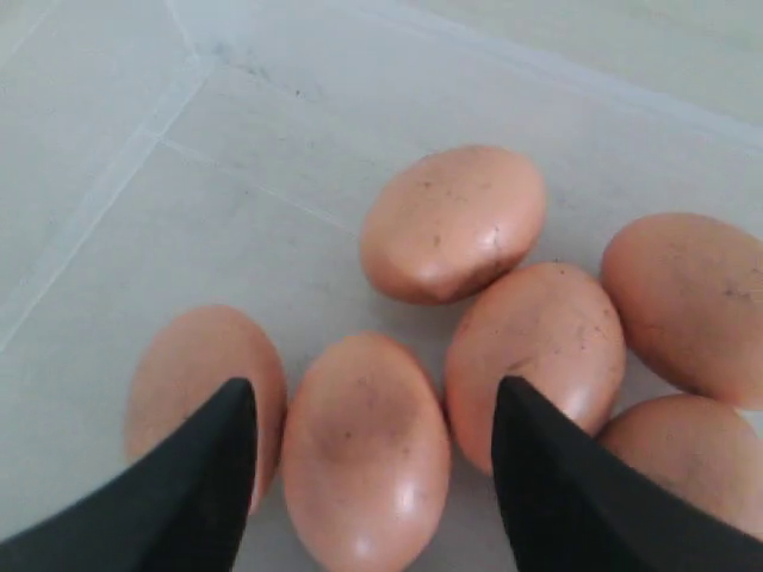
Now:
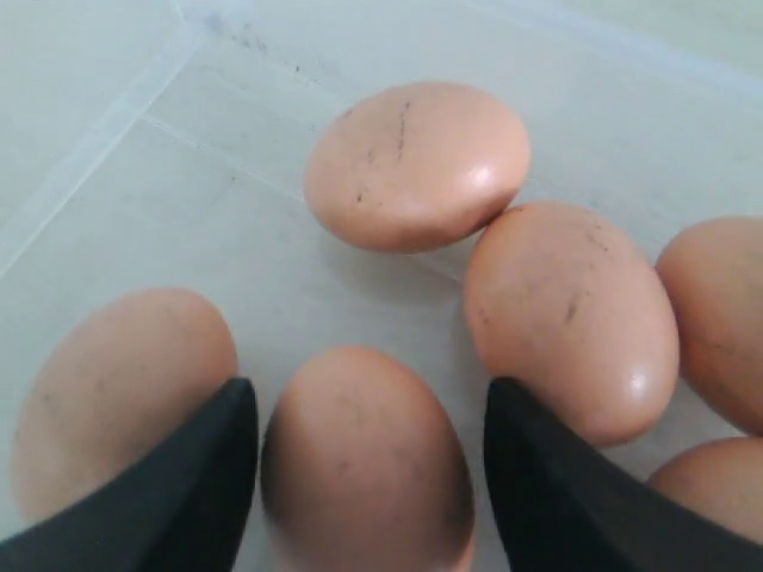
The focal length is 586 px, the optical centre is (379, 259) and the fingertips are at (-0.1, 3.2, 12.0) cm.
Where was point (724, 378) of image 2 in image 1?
[660, 350]
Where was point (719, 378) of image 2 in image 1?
[657, 350]
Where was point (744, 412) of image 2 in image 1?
[679, 376]
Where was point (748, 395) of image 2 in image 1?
[678, 363]
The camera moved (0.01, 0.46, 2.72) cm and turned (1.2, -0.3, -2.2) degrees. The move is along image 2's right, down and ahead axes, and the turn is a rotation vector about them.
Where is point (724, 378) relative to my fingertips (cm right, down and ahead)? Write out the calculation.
Same point in image 1: (660, 350)
Lens distortion: small
Without the rotation = (660, 350) rotated by (-1.2, 0.3, 2.2) degrees = (661, 374)
Disparity in x = 661 - 724 = -63 px
Pixels from centre = 661 - 379 = 282 px
Depth = (focal length × move right - pixels from centre × move ahead) / disparity = (586 × 0.01 - 282 × 2.72) / (-63) = (5.86 - 767.04) / (-63) = -761.18 / (-63) = 12.1 cm
Right of the camera = (x - centre x) × depth / focal length = (724 - 379) × 12.1 / 586 = 7.1 cm
Down from the camera = (y - centre y) × depth / focal length = (378 - 259) × 12.1 / 586 = 2.5 cm
Offset = (right, down, depth) - fingertips = (7.1, 2.5, 12.1) - (-0.1, 3.2, 12.0) = (7.2, -0.7, 0.1) cm
Between the fingers? no
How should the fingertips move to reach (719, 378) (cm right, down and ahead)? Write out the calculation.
Same point in image 1: (657, 350)
Lens distortion: small
Without the rotation = (657, 350) rotated by (-1.2, 0.3, 2.2) degrees = (658, 374)
Disparity in x = 658 - 719 = -61 px
Pixels from centre = 658 - 379 = 279 px
Depth = (focal length × move right - pixels from centre × move ahead) / disparity = (586 × 0.01 - 279 × 2.72) / (-61) = (5.86 - 758.88) / (-61) = -753.02 / (-61) = 12.3 cm
Right of the camera = (x - centre x) × depth / focal length = (719 - 379) × 12.3 / 586 = 7.1 cm
Down from the camera = (y - centre y) × depth / focal length = (378 - 259) × 12.3 / 586 = 2.5 cm
Offset = (right, down, depth) - fingertips = (7.1, 2.5, 12.3) - (-0.1, 3.2, 12.0) = (7.2, -0.7, 0.3) cm
Between the fingers? no
